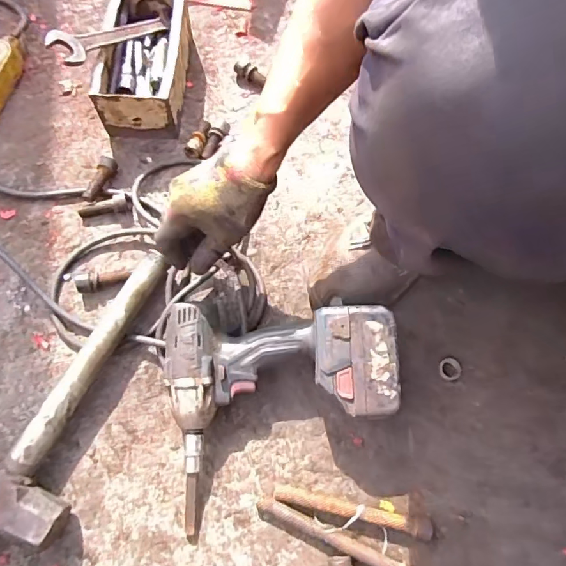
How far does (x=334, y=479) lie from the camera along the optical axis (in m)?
0.500

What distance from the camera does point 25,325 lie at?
547 millimetres

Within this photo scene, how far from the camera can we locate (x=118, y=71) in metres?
0.629

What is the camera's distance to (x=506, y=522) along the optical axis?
488mm

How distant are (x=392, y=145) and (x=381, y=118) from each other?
0.040 feet

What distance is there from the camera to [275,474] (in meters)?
0.497

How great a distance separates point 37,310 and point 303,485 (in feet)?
1.237

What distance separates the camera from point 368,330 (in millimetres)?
465

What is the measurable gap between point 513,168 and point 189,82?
624 mm

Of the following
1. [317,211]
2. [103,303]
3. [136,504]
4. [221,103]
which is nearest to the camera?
[136,504]

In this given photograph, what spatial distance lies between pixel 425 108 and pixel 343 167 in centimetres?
49.0

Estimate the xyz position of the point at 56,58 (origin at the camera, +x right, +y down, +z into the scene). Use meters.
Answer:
(-0.344, -0.341, 0.689)

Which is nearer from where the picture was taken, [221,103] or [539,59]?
[539,59]

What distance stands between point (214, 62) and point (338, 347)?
501 millimetres

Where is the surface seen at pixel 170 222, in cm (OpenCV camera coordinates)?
(-10.9, -5.9, 44.3)

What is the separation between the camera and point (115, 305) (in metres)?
0.524

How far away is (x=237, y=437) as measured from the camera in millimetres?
510

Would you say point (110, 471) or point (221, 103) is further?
point (221, 103)

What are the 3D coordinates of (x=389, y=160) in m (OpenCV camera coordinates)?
(0.048, -0.055, 0.203)

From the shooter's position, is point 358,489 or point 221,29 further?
point 221,29

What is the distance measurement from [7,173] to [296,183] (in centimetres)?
39.4

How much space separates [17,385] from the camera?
520mm

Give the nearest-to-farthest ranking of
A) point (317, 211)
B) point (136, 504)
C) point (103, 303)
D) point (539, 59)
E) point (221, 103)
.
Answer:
point (539, 59) → point (136, 504) → point (103, 303) → point (317, 211) → point (221, 103)
